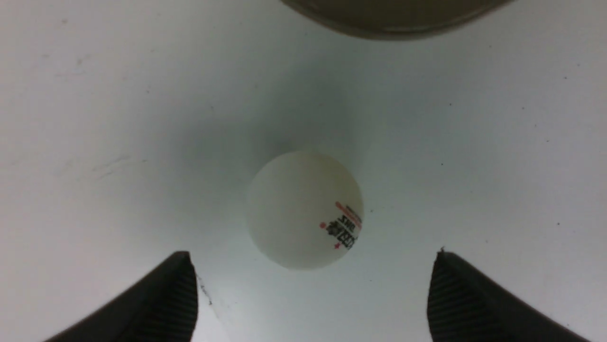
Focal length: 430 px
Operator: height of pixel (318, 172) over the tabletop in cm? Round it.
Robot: 3
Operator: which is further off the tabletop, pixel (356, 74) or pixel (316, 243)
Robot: pixel (316, 243)
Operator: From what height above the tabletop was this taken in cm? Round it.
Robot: 16
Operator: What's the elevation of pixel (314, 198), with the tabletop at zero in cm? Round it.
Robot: 4
